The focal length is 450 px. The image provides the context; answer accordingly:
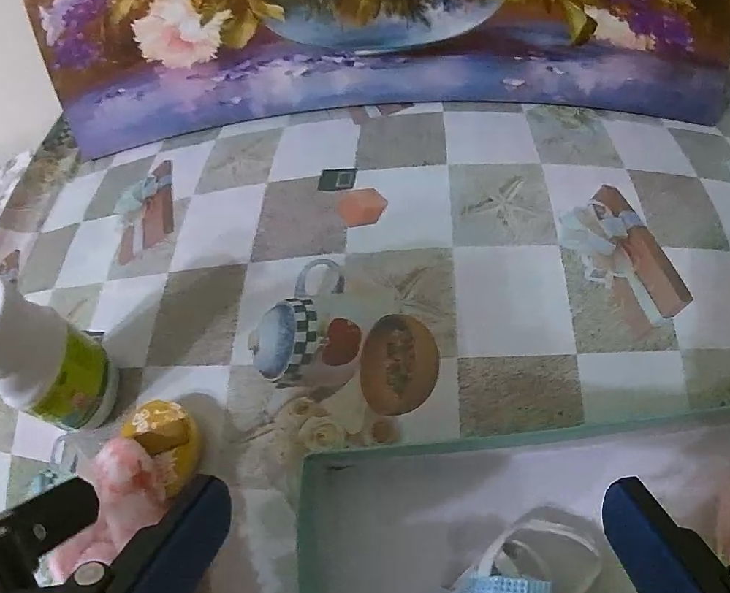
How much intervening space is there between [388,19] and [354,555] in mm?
333

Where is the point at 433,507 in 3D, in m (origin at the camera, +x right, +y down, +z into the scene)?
(0.029, 0.093, 0.180)

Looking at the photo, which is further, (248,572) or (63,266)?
(63,266)

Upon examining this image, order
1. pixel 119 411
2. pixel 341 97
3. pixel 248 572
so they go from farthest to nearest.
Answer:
pixel 341 97
pixel 119 411
pixel 248 572

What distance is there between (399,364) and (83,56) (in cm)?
37.9

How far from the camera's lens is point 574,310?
21.8cm

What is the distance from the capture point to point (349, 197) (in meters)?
0.282

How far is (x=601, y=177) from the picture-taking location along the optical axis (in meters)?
0.260

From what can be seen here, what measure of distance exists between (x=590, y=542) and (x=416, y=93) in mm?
318

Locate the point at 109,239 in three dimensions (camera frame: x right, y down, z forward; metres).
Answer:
(-0.203, -0.049, 0.314)

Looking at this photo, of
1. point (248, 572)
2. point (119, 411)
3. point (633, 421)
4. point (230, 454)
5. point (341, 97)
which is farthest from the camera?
point (341, 97)

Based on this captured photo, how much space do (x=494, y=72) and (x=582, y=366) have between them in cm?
22.7

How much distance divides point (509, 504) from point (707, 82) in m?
0.357

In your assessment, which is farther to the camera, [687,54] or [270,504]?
[687,54]

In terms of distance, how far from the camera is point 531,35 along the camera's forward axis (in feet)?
0.894

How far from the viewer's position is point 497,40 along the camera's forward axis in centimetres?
28.1

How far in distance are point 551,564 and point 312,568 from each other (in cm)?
10.4

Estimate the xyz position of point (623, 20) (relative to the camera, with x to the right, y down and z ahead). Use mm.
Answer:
(180, -212, 245)

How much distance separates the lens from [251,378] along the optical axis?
232mm

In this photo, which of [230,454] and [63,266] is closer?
[230,454]

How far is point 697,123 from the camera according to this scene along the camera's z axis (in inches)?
11.26

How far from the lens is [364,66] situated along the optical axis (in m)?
0.310

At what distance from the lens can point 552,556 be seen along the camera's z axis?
0.521 feet
